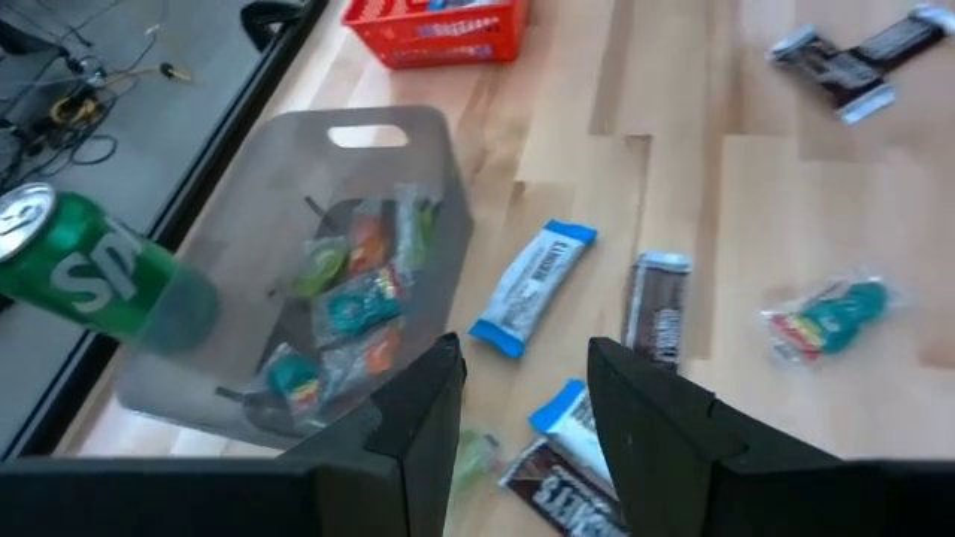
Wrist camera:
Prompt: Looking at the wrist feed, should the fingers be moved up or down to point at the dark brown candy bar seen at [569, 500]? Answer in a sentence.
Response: For the fingers to point right at the dark brown candy bar seen at [569, 500], the wrist-cam view says move down.

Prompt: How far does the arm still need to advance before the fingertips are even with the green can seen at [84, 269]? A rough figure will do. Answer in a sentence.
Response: For the fingertips to be even with the green can seen at [84, 269], the arm must advance 6 inches.

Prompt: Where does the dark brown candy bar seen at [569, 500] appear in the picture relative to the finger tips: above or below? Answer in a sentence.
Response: The dark brown candy bar seen at [569, 500] appears below the finger tips in the picture.

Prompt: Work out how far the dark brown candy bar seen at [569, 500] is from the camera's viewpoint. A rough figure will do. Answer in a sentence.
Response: From the lens, the dark brown candy bar seen at [569, 500] is about 9 inches away.

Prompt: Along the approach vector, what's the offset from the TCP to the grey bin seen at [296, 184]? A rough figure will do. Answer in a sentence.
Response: Along the gripper's pointing direction, the grey bin seen at [296, 184] lies ahead of the fingertips by 10 inches.

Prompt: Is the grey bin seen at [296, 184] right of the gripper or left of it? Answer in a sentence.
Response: Relative to the end effector, the grey bin seen at [296, 184] falls on the left.

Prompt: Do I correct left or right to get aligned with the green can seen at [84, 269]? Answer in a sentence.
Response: Relative to the end effector, the green can seen at [84, 269] falls on the left.

